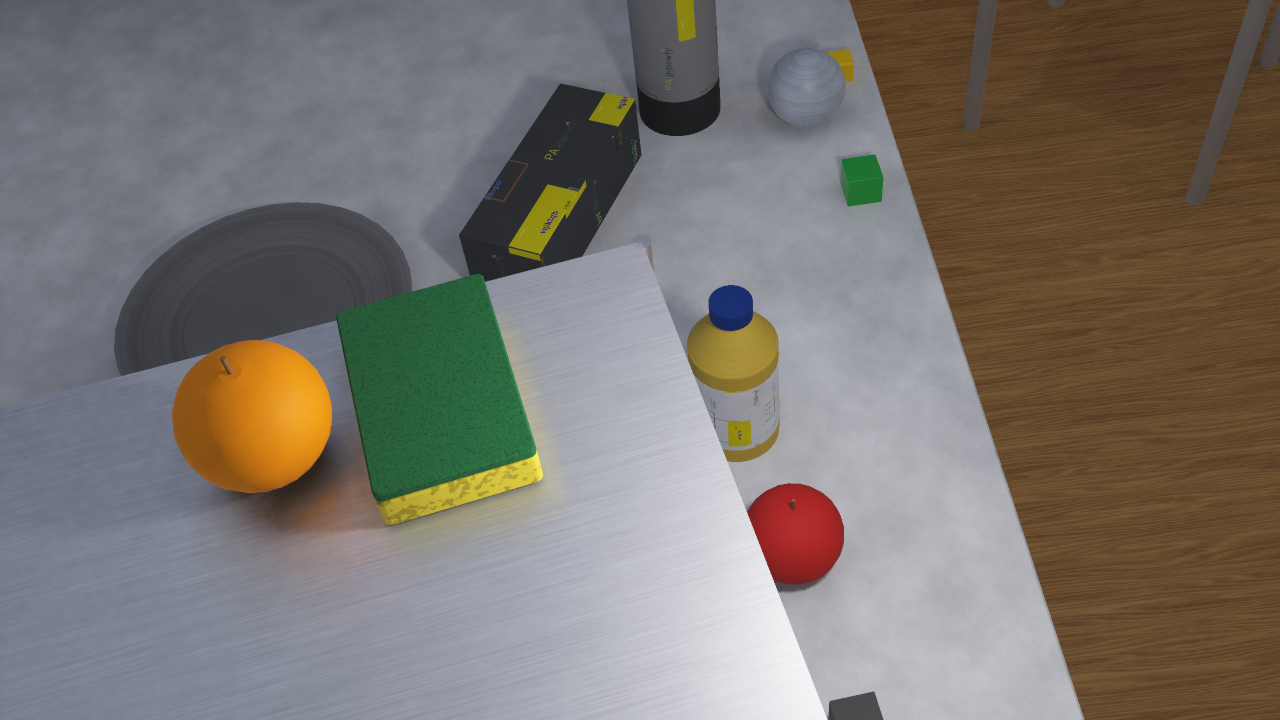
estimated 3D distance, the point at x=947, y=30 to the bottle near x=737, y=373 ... 170.8 centimetres
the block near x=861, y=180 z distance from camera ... 111.8 centimetres
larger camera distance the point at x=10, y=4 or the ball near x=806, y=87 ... the point at x=10, y=4
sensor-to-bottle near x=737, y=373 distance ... 90.6 centimetres
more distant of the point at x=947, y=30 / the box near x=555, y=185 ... the point at x=947, y=30
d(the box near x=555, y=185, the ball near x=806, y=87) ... 24.3 centimetres
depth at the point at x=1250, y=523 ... 173.9 centimetres
